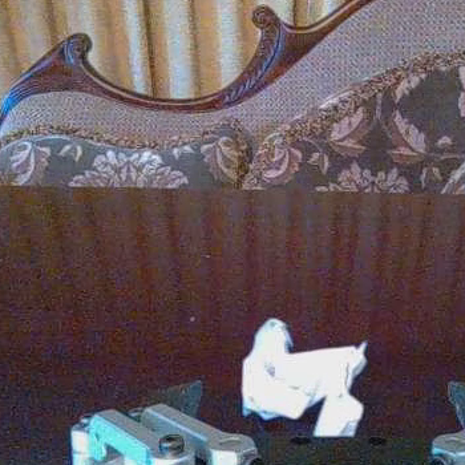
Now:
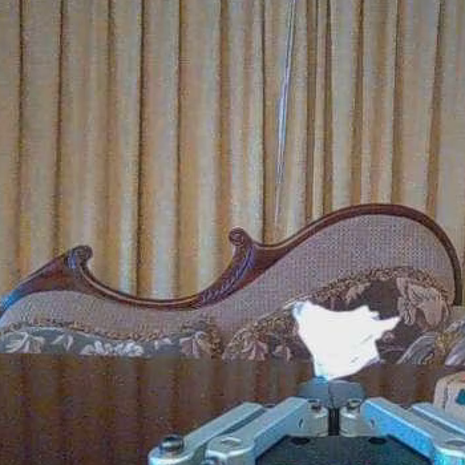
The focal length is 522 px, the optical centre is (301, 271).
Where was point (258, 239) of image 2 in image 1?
[288, 20]
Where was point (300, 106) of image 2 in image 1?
out of view
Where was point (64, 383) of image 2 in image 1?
[15, 238]
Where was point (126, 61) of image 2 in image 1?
out of view
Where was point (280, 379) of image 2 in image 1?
[322, 226]
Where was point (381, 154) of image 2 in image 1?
out of view
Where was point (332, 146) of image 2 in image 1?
out of view
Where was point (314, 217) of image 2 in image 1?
out of view
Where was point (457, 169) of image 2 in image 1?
out of view
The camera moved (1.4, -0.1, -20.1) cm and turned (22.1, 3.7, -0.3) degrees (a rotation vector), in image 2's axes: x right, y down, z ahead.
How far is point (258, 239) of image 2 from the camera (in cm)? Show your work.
Same point in image 1: (288, 20)
Lens distortion: small
Corrected for the turn = (288, 20) rotated by (-22.1, -3.7, 0.3) degrees = (257, 238)
Disparity in x = 257 - 258 = -1 px, too small to triangulate
Depth ≈ 232.0 cm
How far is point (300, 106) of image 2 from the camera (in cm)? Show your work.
Same point in image 1: out of view, so can't triangulate
Depth ≈ 231.8 cm
